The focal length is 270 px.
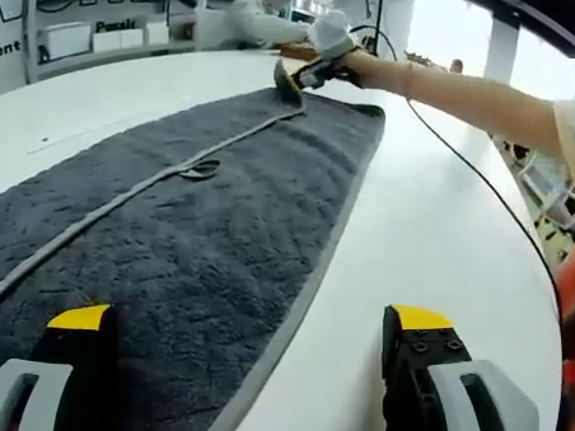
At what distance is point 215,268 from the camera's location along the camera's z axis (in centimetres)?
14.6

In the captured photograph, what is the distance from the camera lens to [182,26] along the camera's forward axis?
2126mm

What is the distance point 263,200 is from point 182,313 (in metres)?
0.108

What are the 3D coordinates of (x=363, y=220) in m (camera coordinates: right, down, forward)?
(0.061, 0.005, 0.213)

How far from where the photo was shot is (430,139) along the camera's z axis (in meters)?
0.442

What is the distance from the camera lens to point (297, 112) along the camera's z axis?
1.207 feet

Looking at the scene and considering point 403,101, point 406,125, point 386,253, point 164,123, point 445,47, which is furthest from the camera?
point 445,47

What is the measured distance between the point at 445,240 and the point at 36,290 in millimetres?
298

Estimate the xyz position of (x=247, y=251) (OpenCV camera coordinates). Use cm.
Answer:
(-2.4, 2.2, 16.1)

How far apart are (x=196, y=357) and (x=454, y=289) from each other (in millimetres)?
175

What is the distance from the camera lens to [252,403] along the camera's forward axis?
9.7cm

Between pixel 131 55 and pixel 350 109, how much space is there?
96.29 inches

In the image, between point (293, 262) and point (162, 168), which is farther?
point (162, 168)

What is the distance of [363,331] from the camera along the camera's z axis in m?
0.136

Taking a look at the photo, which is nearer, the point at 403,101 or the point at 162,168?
the point at 162,168

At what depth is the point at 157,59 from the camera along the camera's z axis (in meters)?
0.759

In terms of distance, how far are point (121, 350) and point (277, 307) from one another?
0.081m

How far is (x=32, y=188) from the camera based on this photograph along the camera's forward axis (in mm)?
146

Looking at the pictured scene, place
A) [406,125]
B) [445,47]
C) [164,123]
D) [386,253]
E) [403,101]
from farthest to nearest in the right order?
[445,47] → [403,101] → [406,125] → [164,123] → [386,253]

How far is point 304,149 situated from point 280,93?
8.28 inches

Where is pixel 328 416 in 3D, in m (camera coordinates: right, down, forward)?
(0.022, 0.091, 0.097)

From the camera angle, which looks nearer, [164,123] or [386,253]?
[386,253]

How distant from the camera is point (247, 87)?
0.496 metres
